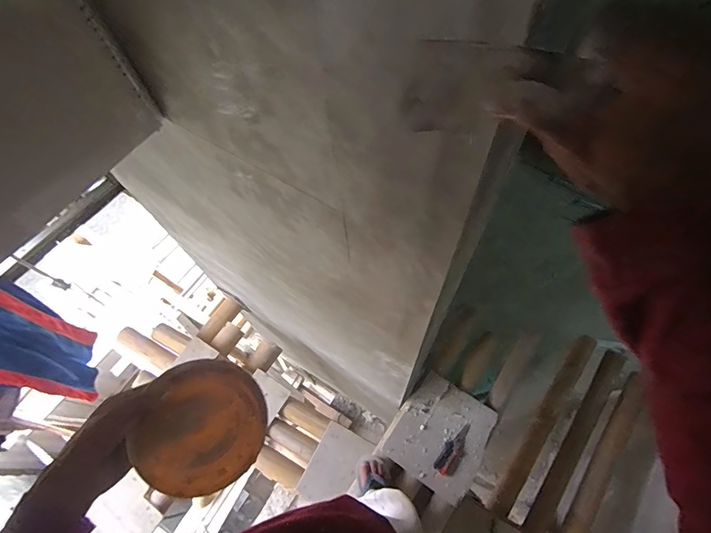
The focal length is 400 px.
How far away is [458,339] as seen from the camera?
1551 millimetres

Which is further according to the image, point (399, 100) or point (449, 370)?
point (449, 370)

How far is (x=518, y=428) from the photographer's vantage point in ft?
5.490

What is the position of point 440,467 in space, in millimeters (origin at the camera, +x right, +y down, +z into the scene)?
(289, 678, 1366)

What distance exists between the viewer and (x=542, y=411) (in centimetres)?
164.9

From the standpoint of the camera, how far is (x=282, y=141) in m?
0.436

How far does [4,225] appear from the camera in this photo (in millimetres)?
466

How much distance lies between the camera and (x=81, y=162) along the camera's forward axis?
0.499 m

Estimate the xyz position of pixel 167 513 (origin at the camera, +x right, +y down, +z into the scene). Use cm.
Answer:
(-65.5, 86.2, 145.5)

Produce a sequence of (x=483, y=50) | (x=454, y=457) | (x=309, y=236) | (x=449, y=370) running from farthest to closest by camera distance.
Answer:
(x=449, y=370) → (x=454, y=457) → (x=309, y=236) → (x=483, y=50)

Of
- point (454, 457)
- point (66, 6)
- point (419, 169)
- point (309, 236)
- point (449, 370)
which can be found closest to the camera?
point (419, 169)

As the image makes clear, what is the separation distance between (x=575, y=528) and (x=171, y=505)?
4.863 feet

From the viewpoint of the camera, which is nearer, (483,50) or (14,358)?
(483,50)

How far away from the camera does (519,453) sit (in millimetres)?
1593

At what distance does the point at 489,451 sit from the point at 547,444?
246mm

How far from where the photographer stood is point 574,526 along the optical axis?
1.497 meters

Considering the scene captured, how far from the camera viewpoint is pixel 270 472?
58.46 inches

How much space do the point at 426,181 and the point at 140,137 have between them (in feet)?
1.353

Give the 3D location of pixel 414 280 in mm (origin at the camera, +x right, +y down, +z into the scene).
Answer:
(76, 18, 513)

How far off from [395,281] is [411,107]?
0.382 metres

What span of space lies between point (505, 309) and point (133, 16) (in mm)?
1409

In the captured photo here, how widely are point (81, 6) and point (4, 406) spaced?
207.8cm

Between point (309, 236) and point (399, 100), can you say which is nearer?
point (399, 100)
